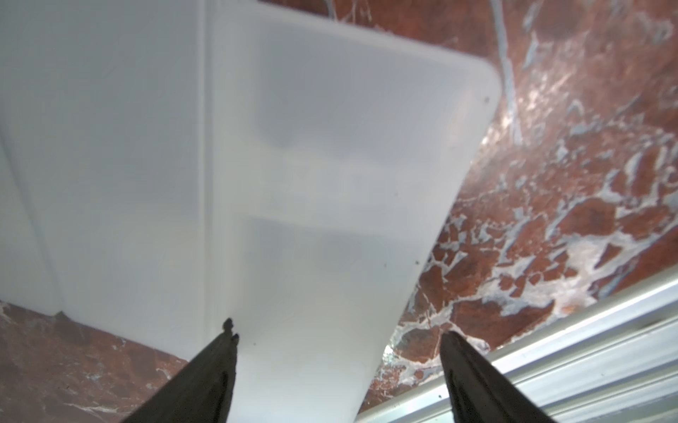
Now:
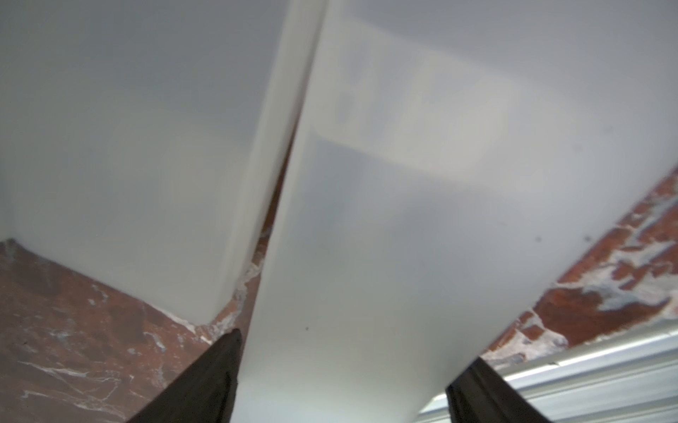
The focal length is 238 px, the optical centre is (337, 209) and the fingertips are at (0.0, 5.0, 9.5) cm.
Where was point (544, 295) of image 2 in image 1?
[454, 308]
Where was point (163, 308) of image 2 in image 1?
[168, 351]
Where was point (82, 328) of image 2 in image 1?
[109, 369]
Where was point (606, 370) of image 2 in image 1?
[530, 367]
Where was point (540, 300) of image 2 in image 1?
[452, 312]
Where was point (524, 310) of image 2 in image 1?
[443, 322]
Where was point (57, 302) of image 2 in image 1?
[89, 350]
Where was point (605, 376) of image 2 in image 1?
[532, 373]
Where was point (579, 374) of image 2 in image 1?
[510, 373]
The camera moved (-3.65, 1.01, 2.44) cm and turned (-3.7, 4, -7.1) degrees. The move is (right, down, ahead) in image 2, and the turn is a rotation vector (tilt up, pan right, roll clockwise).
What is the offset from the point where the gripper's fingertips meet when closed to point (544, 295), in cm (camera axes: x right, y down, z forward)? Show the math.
In image 1: (454, 308)
Lens distortion: small
Without the rotation = (454, 308) rotated by (3.7, -4, 7.1) degrees = (420, 300)
Shift in x = 420 - 544 = -124 px
Pixels from centre = 420 - 337 = 83 px
Depth = (focal length * move right - pixels from centre * move ahead) / shift = (238 * (-3.65) - 83 * 2.44) / (-124) = (-868.7 - 202.52) / (-124) = -1071.22 / (-124) = 8.6 cm
Right of the camera ≈ 7.5 cm
Down from the camera ≈ 2.9 cm
From the fingertips = (right, down, depth) - fingertips = (7.5, 2.9, 8.6) - (0.0, 5.0, 9.5) = (7.5, -2.1, -0.9) cm
Between the fingers? no
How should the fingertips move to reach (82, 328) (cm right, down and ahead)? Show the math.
In image 1: (109, 369)
Lens distortion: small
Without the rotation = (109, 369) rotated by (3.7, -4, 7.1) degrees = (66, 328)
Shift in x = 66 - 82 = -16 px
Pixels from centre = 66 - 337 = -271 px
Depth = (focal length * move right - pixels from centre * move ahead) / shift = (238 * (-3.65) - (-271) * 2.44) / (-16) = (-868.7 - (-661.24)) / (-16) = -207.46 / (-16) = 13.0 cm
Right of the camera ≈ -14.0 cm
Down from the camera ≈ 6.1 cm
From the fingertips = (right, down, depth) - fingertips = (-14.0, 6.1, 13.0) - (0.0, 5.0, 9.5) = (-14.0, 1.1, 3.5) cm
Between the fingers? no
